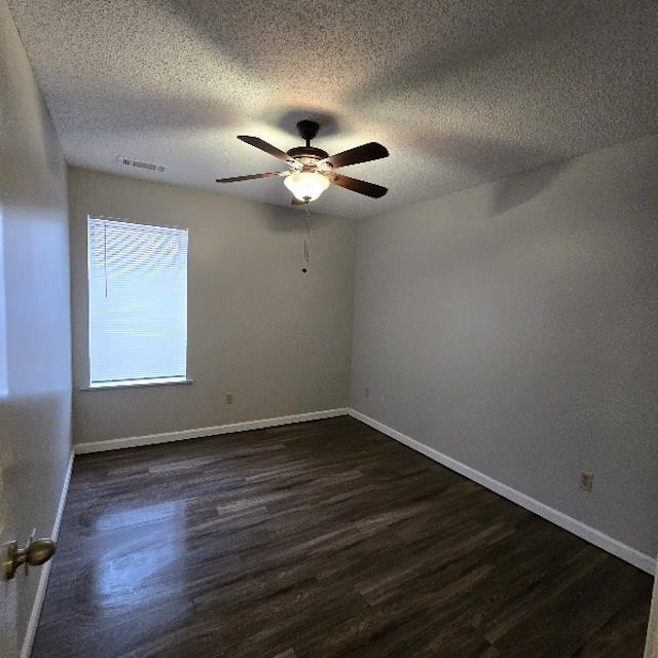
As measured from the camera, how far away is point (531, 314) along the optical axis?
2.69 metres

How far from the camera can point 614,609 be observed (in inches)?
72.2

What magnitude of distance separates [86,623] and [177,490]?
1.13 m

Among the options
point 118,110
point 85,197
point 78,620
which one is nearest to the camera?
point 78,620

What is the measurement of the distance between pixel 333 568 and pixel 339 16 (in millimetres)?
2583

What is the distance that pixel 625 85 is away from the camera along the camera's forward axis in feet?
5.43

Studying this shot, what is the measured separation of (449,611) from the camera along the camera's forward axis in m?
1.77

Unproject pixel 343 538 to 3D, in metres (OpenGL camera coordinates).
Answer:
(0.09, -1.32, -2.29)

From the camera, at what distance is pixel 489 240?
300 centimetres

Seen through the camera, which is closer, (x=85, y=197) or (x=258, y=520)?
(x=258, y=520)

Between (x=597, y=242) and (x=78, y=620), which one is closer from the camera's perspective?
(x=78, y=620)

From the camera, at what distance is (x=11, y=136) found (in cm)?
132

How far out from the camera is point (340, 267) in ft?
14.6

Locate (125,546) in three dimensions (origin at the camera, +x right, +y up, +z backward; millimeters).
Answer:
(-1189, -1273, -2121)

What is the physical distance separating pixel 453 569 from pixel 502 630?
1.28 feet

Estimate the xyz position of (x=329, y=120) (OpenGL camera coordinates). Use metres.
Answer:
(0.00, 1.21, -2.11)

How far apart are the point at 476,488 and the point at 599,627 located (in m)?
1.26

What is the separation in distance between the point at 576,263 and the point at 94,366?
3.95 metres

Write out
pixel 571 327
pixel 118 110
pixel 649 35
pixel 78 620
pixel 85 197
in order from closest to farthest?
pixel 649 35 < pixel 78 620 < pixel 118 110 < pixel 571 327 < pixel 85 197

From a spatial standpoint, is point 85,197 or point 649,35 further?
point 85,197

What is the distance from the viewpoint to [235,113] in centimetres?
205

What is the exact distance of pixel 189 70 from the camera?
168 centimetres

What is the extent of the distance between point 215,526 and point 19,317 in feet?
5.56
